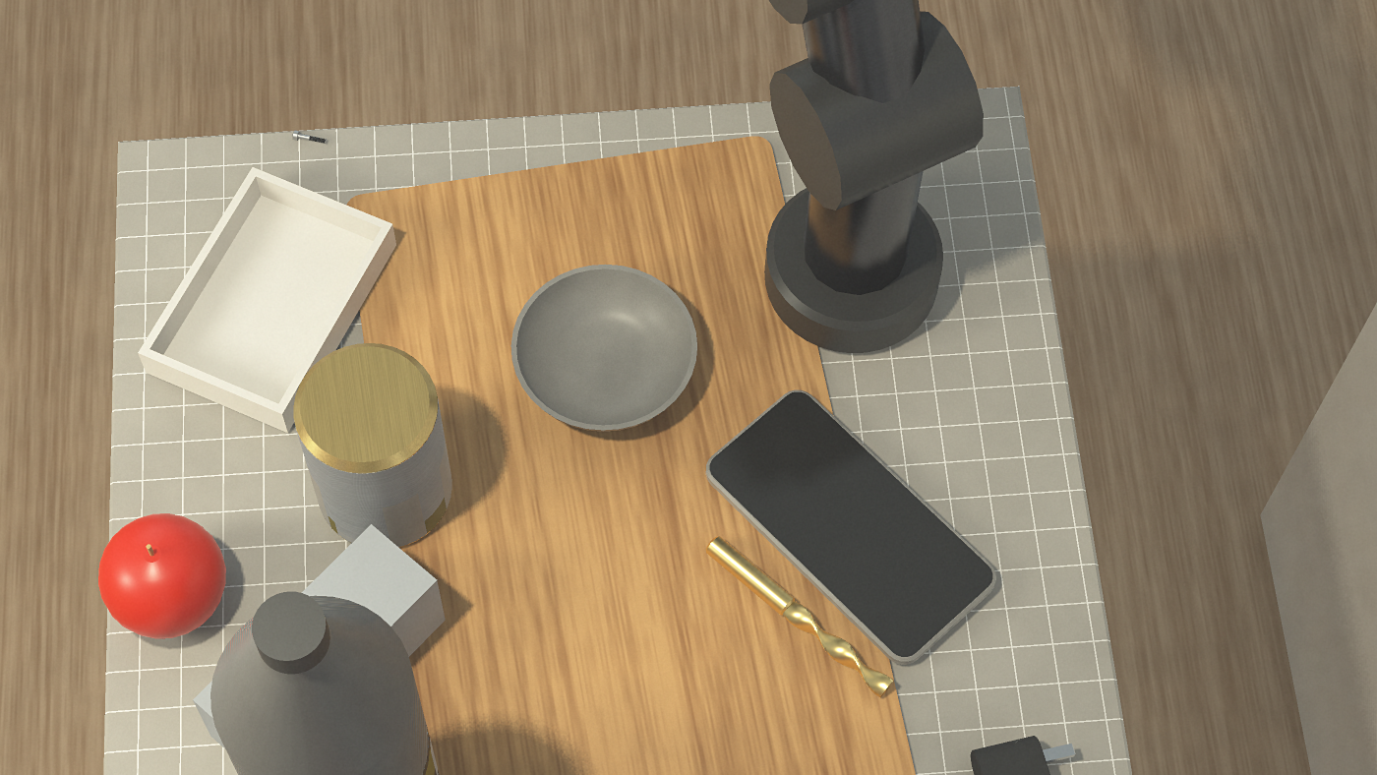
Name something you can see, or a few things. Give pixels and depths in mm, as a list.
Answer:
- can [374, 443]: 1277 mm

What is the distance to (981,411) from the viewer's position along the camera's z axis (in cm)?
141.4

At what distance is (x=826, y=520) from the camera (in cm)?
137.2

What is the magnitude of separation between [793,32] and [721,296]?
1.007 m

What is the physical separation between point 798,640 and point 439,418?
229 millimetres

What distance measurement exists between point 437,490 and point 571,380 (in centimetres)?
11.5

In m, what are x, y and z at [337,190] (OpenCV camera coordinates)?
(-0.206, -0.116, 1.473)

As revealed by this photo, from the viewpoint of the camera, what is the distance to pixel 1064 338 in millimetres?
2261

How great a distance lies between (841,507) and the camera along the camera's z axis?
4.512 feet

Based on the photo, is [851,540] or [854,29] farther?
[851,540]

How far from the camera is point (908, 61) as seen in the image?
1242 mm

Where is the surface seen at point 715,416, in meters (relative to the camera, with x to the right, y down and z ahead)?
(0.015, 0.016, 1.408)

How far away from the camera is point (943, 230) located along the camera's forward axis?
1.466 metres

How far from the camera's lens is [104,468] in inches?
86.33

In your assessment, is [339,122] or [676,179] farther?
[339,122]

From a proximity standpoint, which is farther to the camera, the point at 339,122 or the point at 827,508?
the point at 339,122

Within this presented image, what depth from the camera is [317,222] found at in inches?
57.33

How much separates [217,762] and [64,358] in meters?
0.997
